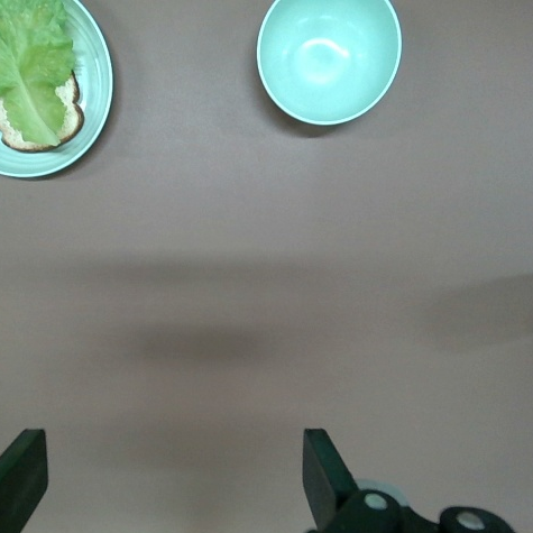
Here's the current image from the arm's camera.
Distance from the claw tips to the pale green bowl at 328,53 is estimated at 16.7 inches.
